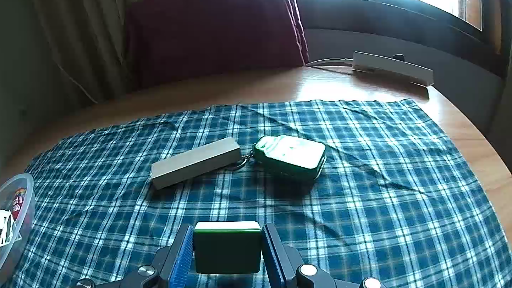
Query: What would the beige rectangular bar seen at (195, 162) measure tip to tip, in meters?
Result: 0.090 meters
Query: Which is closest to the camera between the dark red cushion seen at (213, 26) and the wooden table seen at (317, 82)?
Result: the wooden table
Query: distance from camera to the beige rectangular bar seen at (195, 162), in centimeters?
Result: 20.2 centimeters
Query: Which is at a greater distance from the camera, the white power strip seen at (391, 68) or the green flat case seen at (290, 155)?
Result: the white power strip
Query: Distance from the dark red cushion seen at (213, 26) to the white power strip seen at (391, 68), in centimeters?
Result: 38.9 centimeters
